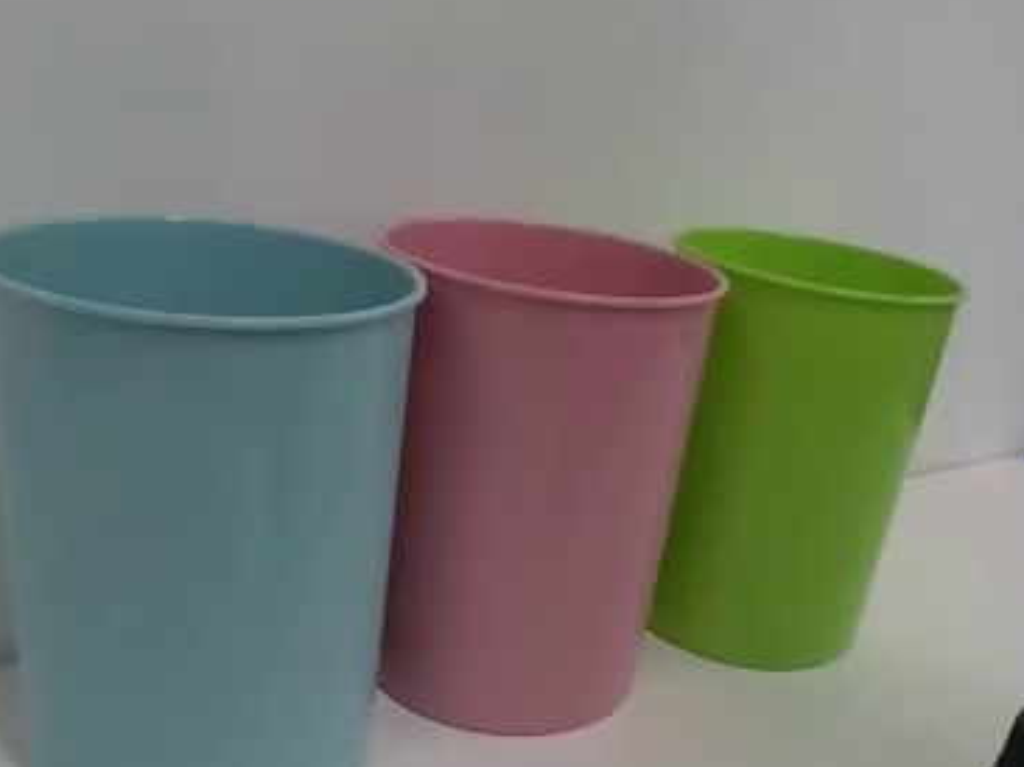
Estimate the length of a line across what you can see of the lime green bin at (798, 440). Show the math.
Physical size ≈ 26.0 cm
Edges: (767, 671), (824, 241)
Size in pixels = sqrt((824 - 767)^2 + (671 - 241)^2) = 434 px
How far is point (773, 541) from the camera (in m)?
0.59
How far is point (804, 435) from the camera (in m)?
0.57
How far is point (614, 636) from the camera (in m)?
0.54
